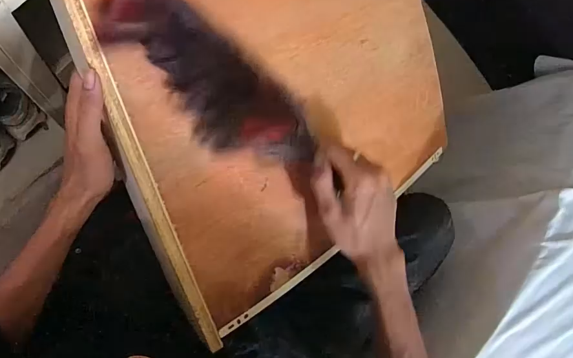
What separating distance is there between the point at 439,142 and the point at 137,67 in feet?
1.64

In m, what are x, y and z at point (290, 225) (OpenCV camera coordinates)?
(0.005, 0.048, 0.420)

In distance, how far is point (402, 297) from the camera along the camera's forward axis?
14.96 inches

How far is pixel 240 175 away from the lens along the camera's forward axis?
0.37 metres

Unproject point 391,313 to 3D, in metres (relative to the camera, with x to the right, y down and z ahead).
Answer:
(0.111, 0.131, 0.372)

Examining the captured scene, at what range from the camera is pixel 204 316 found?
0.37 meters

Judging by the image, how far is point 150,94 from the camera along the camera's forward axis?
300mm

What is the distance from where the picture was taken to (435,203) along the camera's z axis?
55.5 cm

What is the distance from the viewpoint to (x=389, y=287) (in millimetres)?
375

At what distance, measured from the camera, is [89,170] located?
287 millimetres

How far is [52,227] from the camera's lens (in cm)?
28.4

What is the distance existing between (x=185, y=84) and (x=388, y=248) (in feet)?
0.80

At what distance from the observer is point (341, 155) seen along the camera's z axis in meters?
0.38

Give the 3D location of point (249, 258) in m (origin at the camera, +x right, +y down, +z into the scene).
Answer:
(-0.035, 0.080, 0.395)
